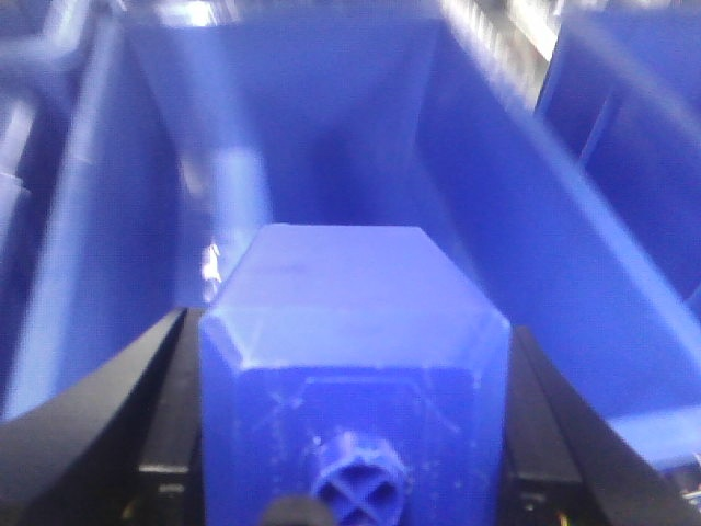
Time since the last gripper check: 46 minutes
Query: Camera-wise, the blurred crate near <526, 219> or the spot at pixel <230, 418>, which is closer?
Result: spot at pixel <230, 418>
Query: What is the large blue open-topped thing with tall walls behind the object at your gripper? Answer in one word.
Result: Bin
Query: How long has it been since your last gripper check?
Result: 46 minutes
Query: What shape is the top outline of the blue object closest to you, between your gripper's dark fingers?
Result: Roughly hexagonal, with angled corners
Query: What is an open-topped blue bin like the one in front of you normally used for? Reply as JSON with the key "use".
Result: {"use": "holding or storing items"}
